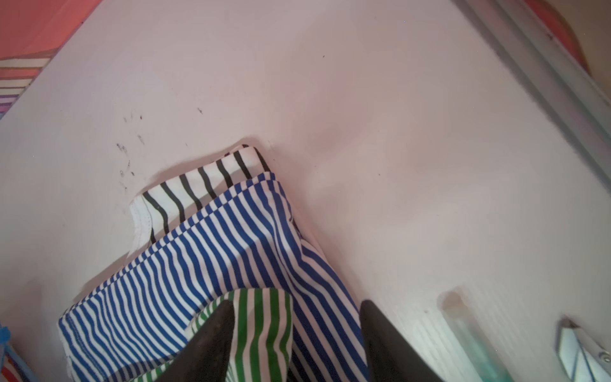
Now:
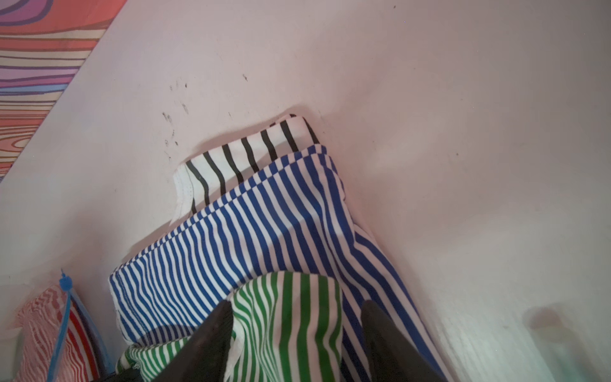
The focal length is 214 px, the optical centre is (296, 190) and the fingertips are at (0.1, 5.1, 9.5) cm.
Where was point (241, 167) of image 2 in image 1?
[199, 195]
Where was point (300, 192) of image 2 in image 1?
[253, 215]
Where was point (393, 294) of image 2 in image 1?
[337, 297]
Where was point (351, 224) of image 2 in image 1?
[298, 240]
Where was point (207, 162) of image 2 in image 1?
[165, 191]
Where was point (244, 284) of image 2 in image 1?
[206, 307]
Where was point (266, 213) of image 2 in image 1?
[223, 236]
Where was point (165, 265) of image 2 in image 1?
[123, 299]
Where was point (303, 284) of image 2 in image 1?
[256, 298]
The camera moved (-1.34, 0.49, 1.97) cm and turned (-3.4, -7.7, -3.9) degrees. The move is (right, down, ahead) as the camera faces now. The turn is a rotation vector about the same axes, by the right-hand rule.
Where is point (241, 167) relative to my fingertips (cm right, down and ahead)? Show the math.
In image 1: (199, 195)
Lens distortion: small, but non-square pixels can throw off triangulation
Depth by eye ≈ 17.5 cm
Right of the camera ≈ -4.5 cm
Down from the camera ≈ -1.7 cm
Offset = (right, down, depth) - fingertips = (-4.5, -1.7, 17.5) - (0.1, 5.1, 9.5) = (-4.6, -6.8, 8.0) cm
If I closed now, would that point be between the fingertips? no
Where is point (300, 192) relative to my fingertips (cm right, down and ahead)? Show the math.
In image 1: (253, 215)
Lens distortion: small
With the camera's turn undone = (253, 215) rotated by (3.4, 7.7, 3.9) degrees = (281, 200)
Shift in x = 281 - 300 = -19 px
Pixels from centre = 281 - 296 = -15 px
Depth = (focal length * move right - pixels from centre * move ahead) / shift = (214 * (-1.34) - (-15) * 1.97) / (-19) = (-286.76 - (-29.55)) / (-19) = -257.21 / (-19) = 13.5 cm
Right of the camera = (x - centre x) * depth / focal length = (300 - 296) * 13.5 / 214 = 0.3 cm
Down from the camera = (y - centre y) * depth / focal length = (192 - 190) * 13.5 / 214 = 0.1 cm
Offset = (right, down, depth) - fingertips = (0.3, 0.1, 13.5) - (0.1, 5.1, 9.5) = (0.2, -5.0, 4.0) cm
If I closed now, would that point be between the fingertips? no
